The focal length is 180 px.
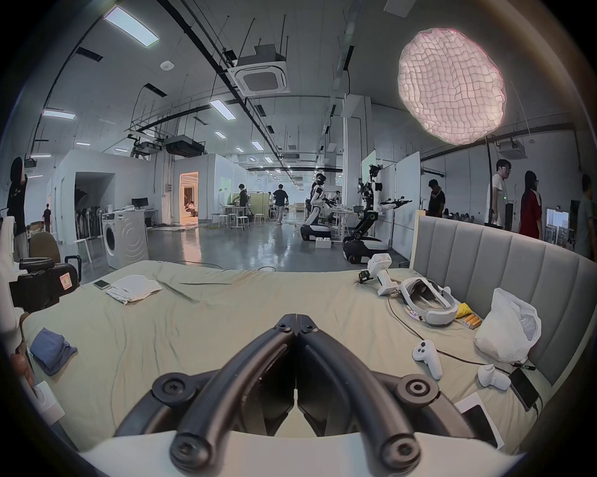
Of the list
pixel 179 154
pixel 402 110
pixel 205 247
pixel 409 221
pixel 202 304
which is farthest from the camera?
pixel 179 154

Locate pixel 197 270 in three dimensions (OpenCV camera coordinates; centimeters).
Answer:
(-59.8, 18.5, 92.9)

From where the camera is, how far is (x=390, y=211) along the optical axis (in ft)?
10.682

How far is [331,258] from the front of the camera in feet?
9.174

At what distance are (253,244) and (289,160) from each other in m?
4.777

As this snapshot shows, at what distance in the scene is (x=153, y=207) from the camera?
5.370 meters

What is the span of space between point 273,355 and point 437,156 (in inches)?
336.14

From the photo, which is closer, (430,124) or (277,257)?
(430,124)

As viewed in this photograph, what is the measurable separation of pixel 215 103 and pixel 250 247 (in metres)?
3.494

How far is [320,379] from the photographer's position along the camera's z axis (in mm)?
60

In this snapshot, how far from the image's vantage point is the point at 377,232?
153.13 inches

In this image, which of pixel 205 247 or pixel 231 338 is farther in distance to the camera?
pixel 205 247

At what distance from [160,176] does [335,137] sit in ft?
23.365

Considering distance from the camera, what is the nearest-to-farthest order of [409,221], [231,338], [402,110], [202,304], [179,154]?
[231,338], [202,304], [409,221], [402,110], [179,154]

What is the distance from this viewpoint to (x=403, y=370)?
308 millimetres

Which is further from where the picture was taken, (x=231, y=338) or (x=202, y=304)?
(x=202, y=304)

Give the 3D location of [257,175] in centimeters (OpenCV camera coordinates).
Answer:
(-164.1, -254.2, 671.6)

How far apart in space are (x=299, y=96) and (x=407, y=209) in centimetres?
527.0

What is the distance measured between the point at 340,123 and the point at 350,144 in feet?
4.206

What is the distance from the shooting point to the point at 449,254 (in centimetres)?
63.6

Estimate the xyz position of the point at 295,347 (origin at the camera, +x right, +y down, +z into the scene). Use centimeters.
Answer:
(-0.2, 5.7, 8.1)

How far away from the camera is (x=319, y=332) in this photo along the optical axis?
8.1 centimetres

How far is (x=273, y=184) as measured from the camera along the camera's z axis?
680.9 centimetres
